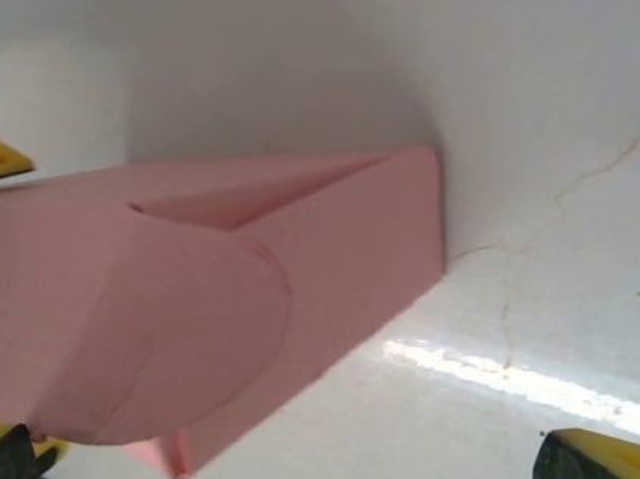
Operator: Tell me how far into the scene the spot at (346, 408) sits, measured from the camera.
Robot: 21.9 cm
Operator: What's the distance from my viewpoint to the spot at (129, 219)?
Robot: 9.9 cm
Operator: Quick one: depth of the spot at (561, 350)?
Robot: 16.5 cm
